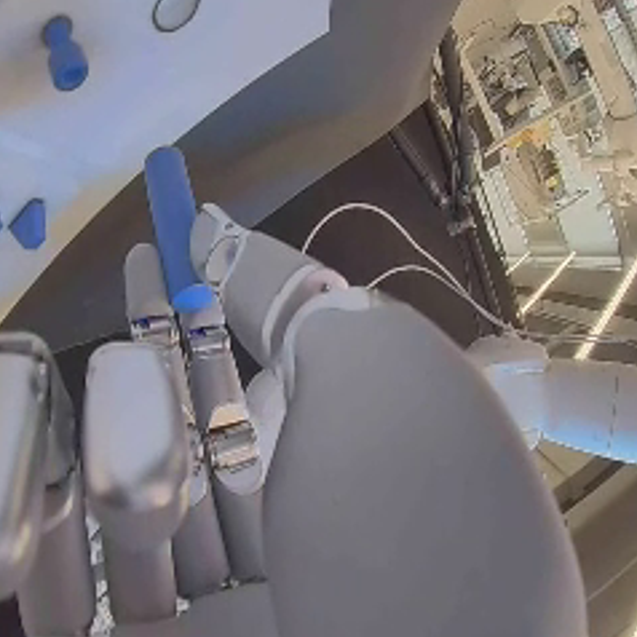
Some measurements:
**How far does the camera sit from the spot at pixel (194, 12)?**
13.9cm

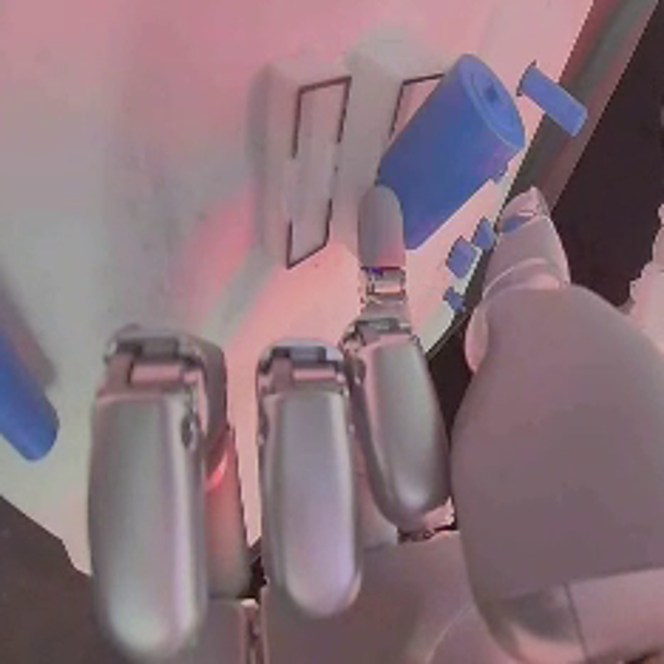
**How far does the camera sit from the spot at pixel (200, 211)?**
11.1cm

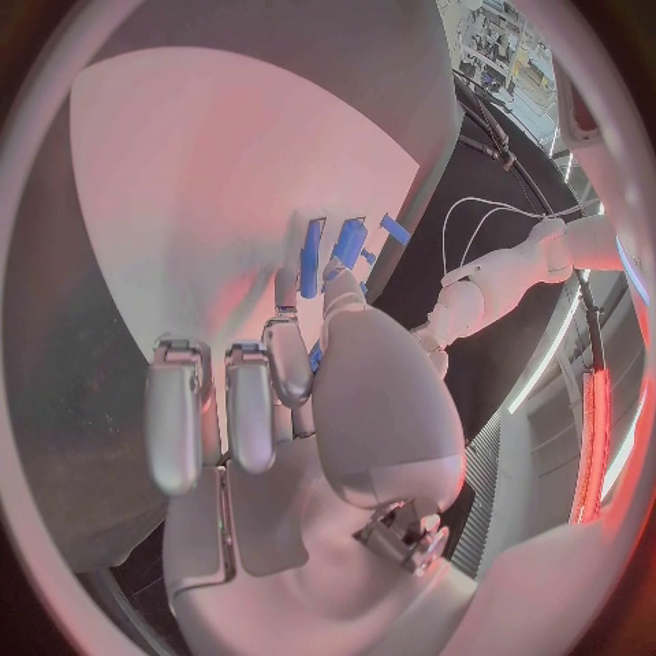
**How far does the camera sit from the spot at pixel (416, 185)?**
30.2cm

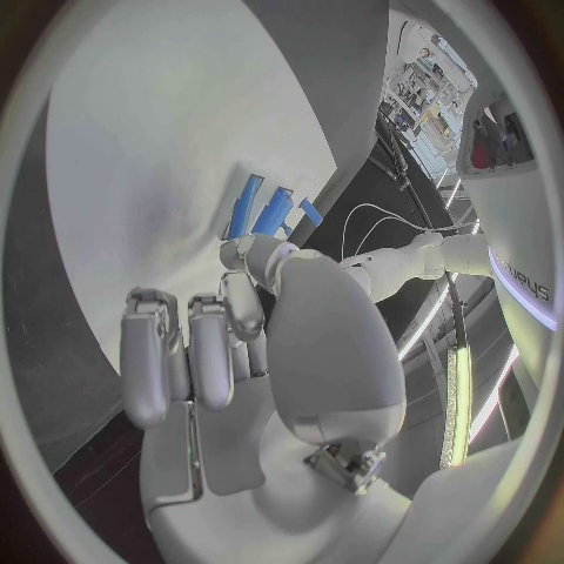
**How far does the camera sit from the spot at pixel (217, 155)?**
8.4cm

